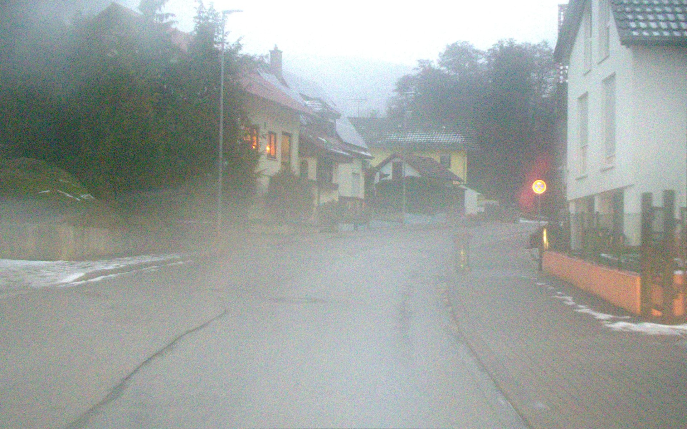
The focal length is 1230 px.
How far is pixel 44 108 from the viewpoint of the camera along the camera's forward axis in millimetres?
32267

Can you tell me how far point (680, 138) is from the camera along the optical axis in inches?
1095

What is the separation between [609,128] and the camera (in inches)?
1256

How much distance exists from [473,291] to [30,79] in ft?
54.8

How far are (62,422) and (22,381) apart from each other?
2.02 meters

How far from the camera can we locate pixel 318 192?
5771cm

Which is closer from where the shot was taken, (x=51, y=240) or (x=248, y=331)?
(x=248, y=331)

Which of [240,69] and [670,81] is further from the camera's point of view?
[240,69]

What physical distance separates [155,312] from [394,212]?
5849 cm

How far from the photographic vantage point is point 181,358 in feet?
37.3

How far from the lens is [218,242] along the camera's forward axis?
4187 centimetres

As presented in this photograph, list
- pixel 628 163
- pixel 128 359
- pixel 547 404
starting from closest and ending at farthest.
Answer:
pixel 547 404 < pixel 128 359 < pixel 628 163

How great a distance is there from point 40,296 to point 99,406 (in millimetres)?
9483

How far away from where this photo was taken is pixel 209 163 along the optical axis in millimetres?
43451

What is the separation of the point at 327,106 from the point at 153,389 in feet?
195

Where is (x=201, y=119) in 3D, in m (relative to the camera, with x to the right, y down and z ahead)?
(-4.95, -3.18, 43.53)

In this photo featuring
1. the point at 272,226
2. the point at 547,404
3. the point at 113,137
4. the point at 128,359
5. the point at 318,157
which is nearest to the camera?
the point at 547,404

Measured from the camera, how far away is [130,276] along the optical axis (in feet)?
77.5

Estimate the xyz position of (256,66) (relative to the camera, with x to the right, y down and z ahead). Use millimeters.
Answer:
(-3251, -5463, 46868)

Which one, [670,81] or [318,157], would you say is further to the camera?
[318,157]

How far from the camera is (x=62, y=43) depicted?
3321 centimetres

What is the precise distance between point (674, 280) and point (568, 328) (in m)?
1.72

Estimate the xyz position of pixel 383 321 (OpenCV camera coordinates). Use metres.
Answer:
(0.55, 1.43, 15.88)
